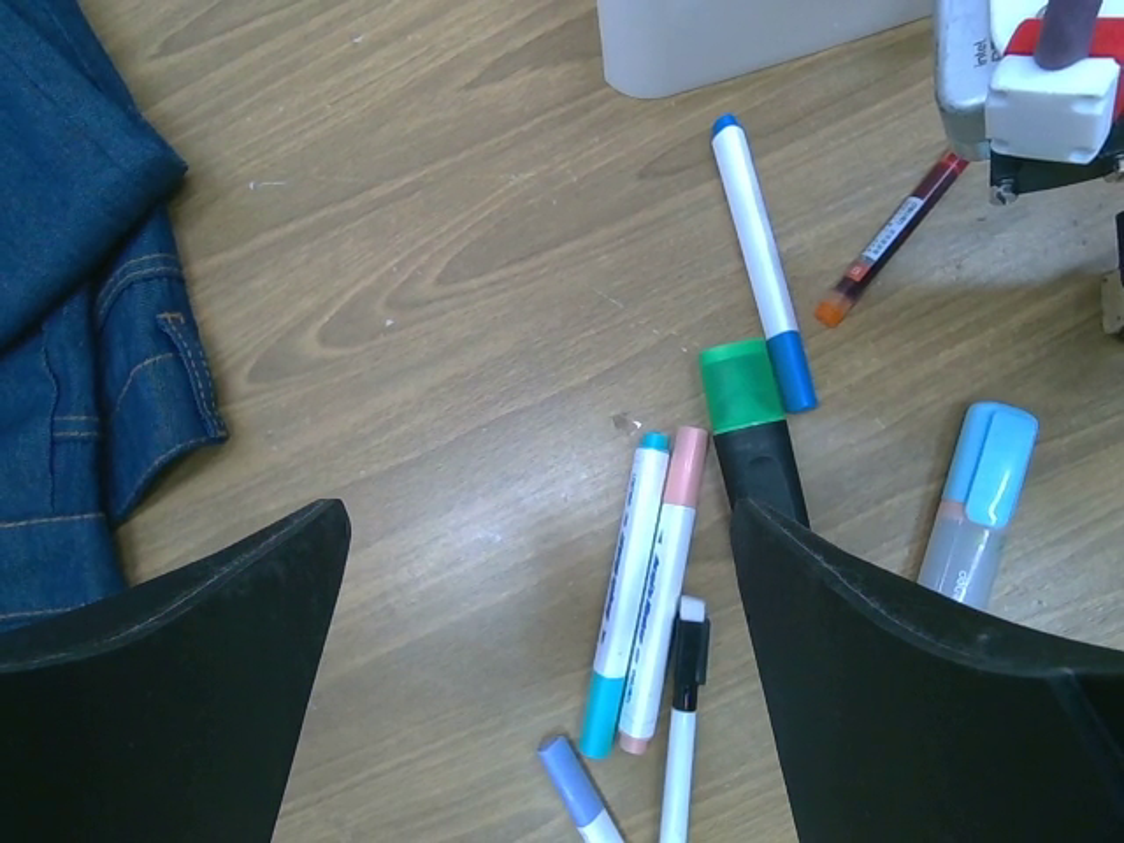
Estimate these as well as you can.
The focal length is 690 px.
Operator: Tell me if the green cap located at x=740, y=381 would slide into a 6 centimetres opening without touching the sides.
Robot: yes
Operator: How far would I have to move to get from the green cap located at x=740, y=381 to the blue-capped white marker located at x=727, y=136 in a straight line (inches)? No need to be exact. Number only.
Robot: 4
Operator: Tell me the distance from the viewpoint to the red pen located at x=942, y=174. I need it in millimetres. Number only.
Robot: 263
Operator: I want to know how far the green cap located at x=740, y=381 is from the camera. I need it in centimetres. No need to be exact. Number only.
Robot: 26
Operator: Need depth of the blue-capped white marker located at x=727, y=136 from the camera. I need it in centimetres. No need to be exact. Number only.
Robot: 27
